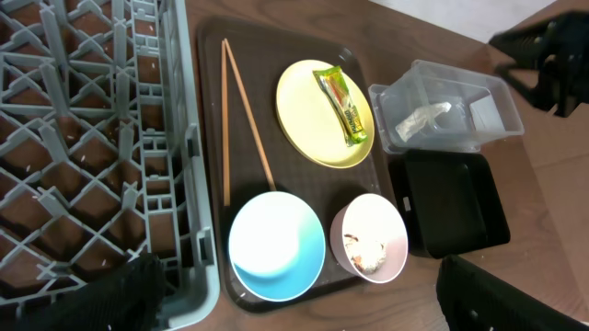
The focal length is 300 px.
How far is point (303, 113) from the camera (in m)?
0.463
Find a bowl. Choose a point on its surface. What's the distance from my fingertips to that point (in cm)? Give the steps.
Where the fingertips would meet: at (293, 271), depth ~ 9.5 cm
Bowl: at (277, 237), depth ~ 37.7 cm
Ahead = object depth - fingertip depth = 37.7 - 9.5 = 28.2 cm
Right of the fingertips ~ -2.3 cm
Down from the fingertips ~ 5.7 cm
Total distance = sqrt(ahead**2 + right**2 + down**2) = sqrt(28.2**2 + (-2.3)**2 + 5.7**2) = 28.9 cm
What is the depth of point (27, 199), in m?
0.269
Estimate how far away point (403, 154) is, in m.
0.537
